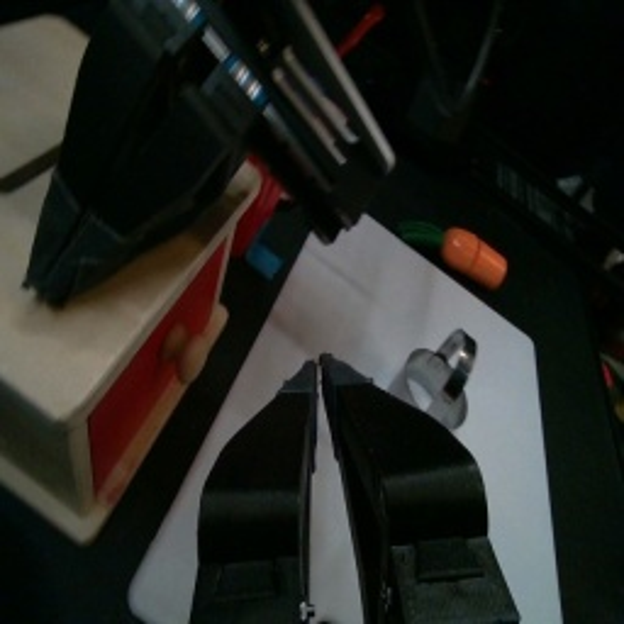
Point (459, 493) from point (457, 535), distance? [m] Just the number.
0.006

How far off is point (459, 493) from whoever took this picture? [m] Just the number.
0.072

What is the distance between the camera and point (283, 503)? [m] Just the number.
0.071

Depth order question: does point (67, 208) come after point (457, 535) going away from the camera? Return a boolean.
true

